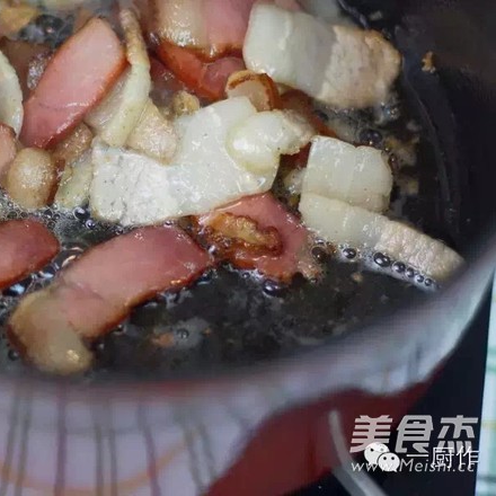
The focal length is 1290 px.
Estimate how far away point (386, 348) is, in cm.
26.4
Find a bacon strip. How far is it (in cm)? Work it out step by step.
Pixel: (103, 293)
Opposite edges: (21, 347), (188, 237)
Size in the image = √((188 - 21)² + (347 - 237)²) = 200 px
True size ≈ 5.1 cm
Depth = focal length × true size / size in the image = 1290 × 5.1 / 200 = 32.9 cm
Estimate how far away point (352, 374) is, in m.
0.27
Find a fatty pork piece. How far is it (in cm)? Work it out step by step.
Pixel: (196, 165)
Opposite edges: (90, 203), (307, 124)
Size in the image = √((307 - 90)² + (203 - 124)²) = 231 px
True size ≈ 6.2 cm
Depth = focal length × true size / size in the image = 1290 × 6.2 / 231 = 34.6 cm
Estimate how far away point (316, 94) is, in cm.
36.8
